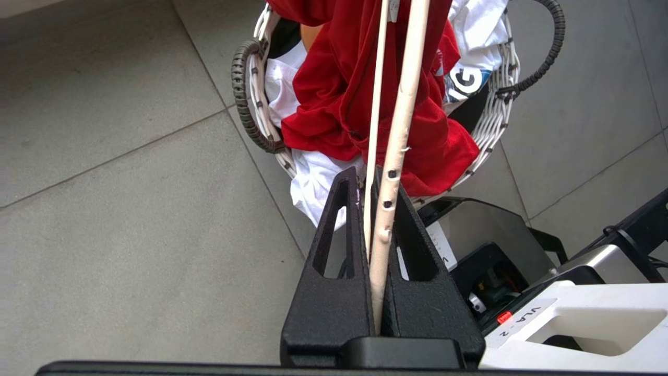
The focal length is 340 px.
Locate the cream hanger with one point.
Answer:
[398, 141]

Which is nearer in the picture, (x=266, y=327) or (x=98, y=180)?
(x=98, y=180)

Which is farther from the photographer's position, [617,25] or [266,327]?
[617,25]

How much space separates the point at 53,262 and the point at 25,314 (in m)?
0.107

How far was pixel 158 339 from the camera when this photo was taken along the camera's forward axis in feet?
2.309

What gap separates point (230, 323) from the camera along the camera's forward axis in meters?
0.744

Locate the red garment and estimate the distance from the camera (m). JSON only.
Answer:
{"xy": [334, 89], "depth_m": 0.369}

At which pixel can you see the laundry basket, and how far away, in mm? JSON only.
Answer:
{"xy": [490, 126], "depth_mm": 497}

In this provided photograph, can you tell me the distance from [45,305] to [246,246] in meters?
0.382

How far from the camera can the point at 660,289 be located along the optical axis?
295 millimetres

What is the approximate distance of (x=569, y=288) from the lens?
16.06 inches

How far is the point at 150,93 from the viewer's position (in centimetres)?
66.1

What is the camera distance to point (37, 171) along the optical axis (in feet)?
2.013

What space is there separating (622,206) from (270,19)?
125.2 cm

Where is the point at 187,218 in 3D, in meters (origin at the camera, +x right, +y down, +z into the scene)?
(-0.300, 0.051, 0.697)

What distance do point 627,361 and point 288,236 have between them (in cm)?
60.8

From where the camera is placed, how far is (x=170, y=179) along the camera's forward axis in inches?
26.88

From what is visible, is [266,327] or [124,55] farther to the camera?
[266,327]

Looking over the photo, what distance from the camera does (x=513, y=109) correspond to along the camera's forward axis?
3.022ft

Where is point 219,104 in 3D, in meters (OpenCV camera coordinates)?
(-0.234, -0.183, 0.698)
